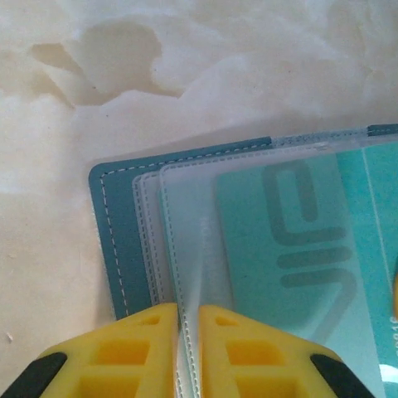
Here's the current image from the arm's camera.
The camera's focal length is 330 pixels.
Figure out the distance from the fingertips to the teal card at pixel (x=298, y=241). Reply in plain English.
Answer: The separation between the fingertips and the teal card at pixel (x=298, y=241) measures 4.0 cm.
